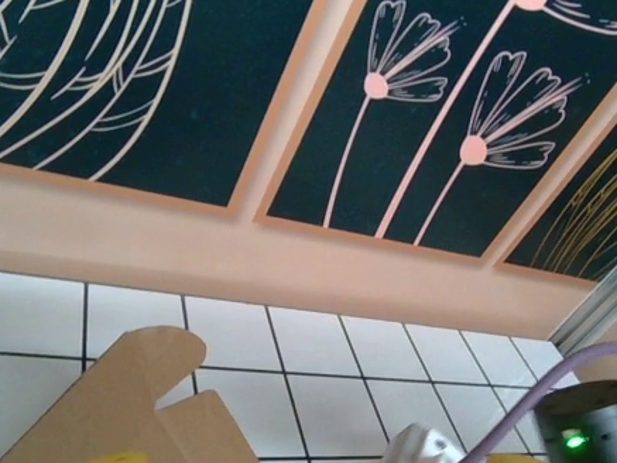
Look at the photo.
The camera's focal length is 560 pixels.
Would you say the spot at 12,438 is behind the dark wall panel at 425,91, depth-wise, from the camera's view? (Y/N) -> N
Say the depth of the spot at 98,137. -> ~48.7 centimeters
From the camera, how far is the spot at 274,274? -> ~64.3 centimeters
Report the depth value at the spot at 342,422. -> ~55.8 centimeters
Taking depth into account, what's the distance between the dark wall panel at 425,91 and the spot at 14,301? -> ~43.3 centimeters
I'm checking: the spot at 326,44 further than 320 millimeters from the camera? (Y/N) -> Y
